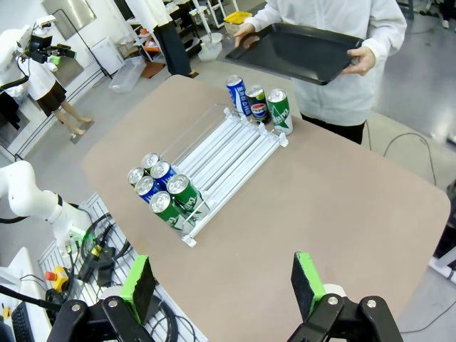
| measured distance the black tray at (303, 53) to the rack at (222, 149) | 0.36m |
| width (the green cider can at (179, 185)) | 0.05m |
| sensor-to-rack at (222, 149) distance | 0.75m |
